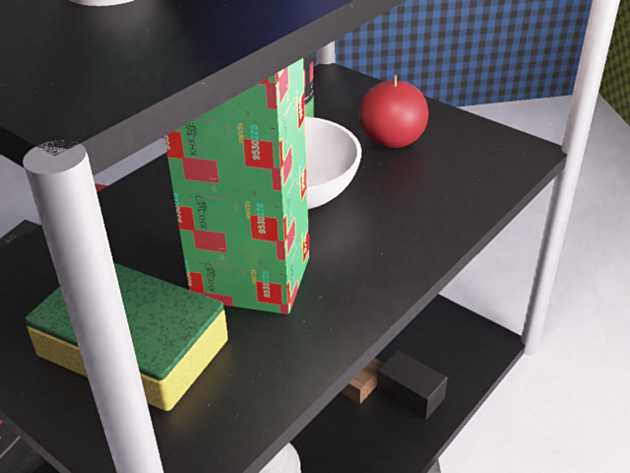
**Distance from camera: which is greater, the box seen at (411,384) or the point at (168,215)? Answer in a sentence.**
The box seen at (411,384) is farther.

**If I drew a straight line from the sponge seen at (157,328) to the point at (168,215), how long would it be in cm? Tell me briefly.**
About 17.2 cm, straight-line.

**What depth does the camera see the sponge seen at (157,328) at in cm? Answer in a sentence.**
Its depth is about 51.3 cm.

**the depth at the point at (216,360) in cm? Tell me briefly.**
Approximately 53.9 cm.

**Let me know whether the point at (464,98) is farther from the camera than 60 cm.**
Yes.

